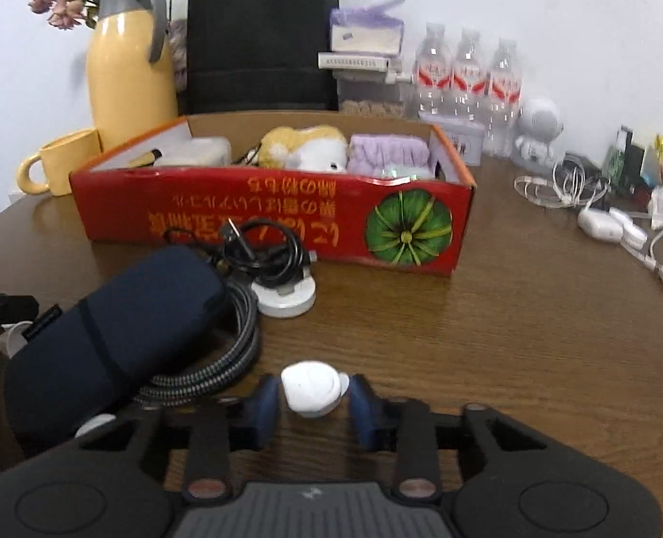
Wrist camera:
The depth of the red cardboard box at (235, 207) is 24.0 centimeters.
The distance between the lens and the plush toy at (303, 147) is 34.2 centimeters.
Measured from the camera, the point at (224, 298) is 16.7 centimeters away.
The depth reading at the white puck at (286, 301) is 20.8 centimeters.
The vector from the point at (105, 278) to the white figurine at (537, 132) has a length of 64.2 centimeters.
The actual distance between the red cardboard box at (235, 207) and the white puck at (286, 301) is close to 8.0 centimeters.
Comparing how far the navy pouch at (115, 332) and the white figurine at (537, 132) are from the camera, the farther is the white figurine.
